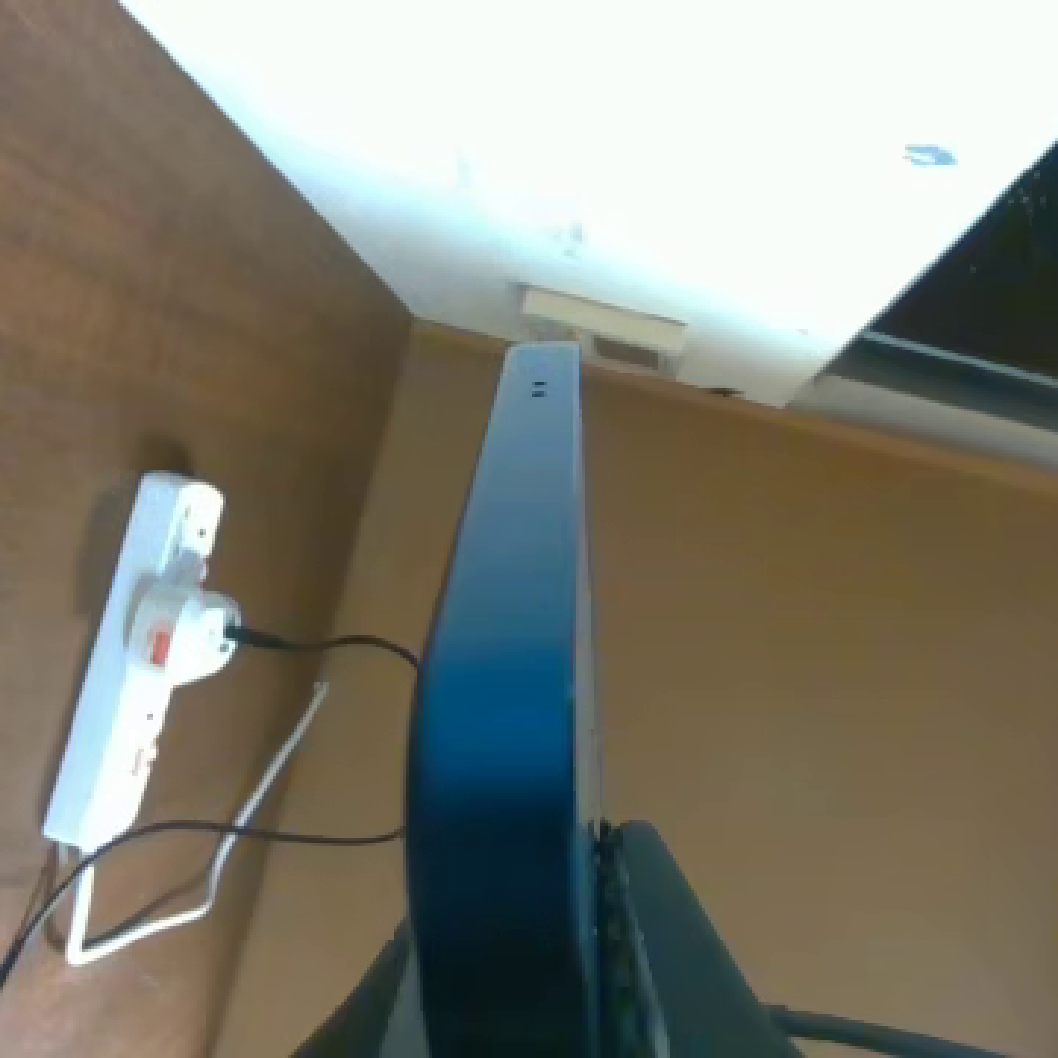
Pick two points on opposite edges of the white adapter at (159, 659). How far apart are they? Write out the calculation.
Real size: about 20.7 cm
Edge pixels: (110, 838), (209, 485)
Apparent size = sqrt((209 - 110)^2 + (838 - 485)^2) = 367 px
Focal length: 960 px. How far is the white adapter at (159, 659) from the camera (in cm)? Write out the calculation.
Depth = focal length * real size / apparent size = 960 * 20.7 / 367 = 54.1 cm
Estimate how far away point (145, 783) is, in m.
0.559
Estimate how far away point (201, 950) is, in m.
0.798
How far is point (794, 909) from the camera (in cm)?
86.6
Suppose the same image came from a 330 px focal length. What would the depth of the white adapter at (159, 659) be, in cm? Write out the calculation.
Depth = focal length * real size / apparent size = 330 * 20.7 / 367 = 18.6 cm
